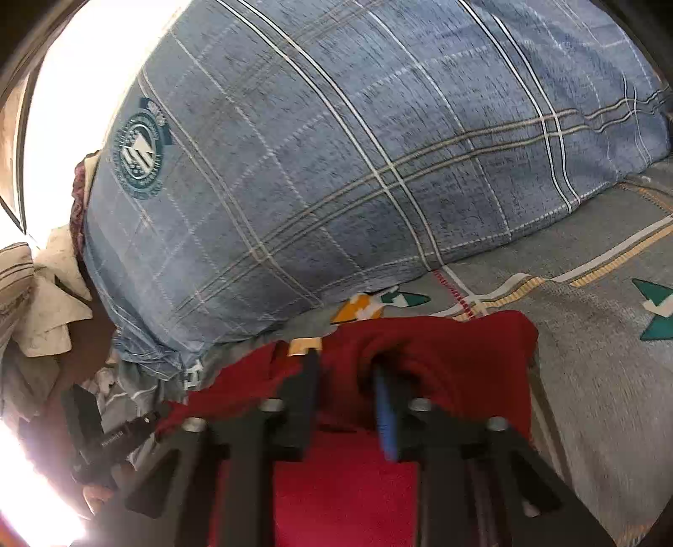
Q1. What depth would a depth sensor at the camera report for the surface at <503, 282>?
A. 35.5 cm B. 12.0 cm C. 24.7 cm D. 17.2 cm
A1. D. 17.2 cm

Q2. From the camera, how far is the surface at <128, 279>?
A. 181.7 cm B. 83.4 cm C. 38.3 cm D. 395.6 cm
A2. C. 38.3 cm

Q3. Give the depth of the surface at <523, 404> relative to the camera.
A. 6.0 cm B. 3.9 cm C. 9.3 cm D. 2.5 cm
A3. C. 9.3 cm

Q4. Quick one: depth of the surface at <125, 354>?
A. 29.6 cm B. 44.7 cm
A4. B. 44.7 cm

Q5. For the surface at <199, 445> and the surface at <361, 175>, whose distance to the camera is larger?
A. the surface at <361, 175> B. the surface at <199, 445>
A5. A. the surface at <361, 175>

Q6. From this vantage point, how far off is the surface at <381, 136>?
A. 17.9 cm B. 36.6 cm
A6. A. 17.9 cm

